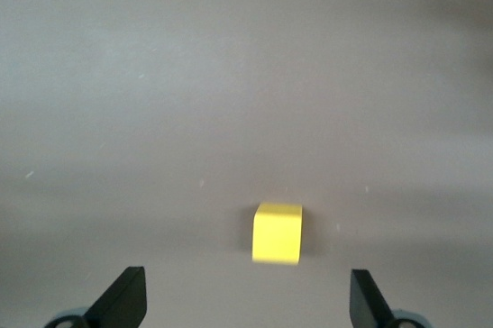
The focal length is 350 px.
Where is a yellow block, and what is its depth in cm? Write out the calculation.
Location: (277, 231)
Opposite edges: (254, 231), (300, 235)
Size in pixels = √((300 − 254)² + (235 − 231)²) = 46 px
Physical size ≈ 4.8 cm
Depth = focal length × physical size / size in pixels = 350 × 4.8 / 46 = 36.5 cm
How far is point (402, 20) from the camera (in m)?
0.38
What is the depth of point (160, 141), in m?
0.41
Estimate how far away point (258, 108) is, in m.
0.40
